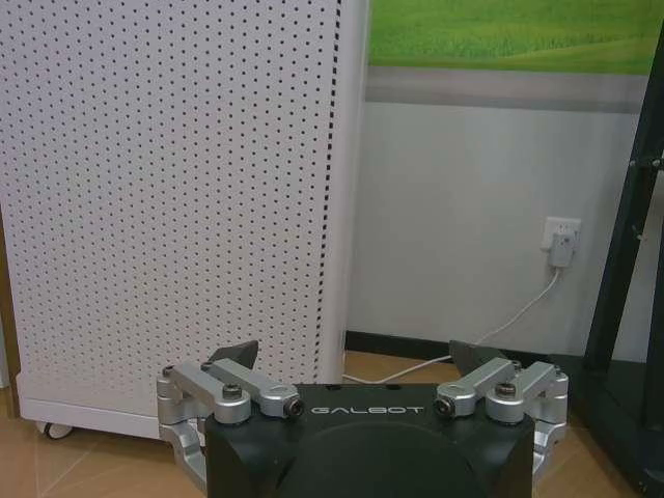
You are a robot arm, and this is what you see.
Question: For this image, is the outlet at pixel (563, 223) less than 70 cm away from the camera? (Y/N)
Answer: N.

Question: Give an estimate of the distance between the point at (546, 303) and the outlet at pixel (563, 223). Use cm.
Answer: 21.7

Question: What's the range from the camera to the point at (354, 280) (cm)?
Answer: 114.9

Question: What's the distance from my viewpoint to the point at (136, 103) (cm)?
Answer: 57.6

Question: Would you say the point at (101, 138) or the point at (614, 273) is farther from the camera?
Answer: point at (614, 273)

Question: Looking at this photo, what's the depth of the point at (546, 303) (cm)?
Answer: 108.4

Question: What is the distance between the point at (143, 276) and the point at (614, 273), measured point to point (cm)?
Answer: 96.9

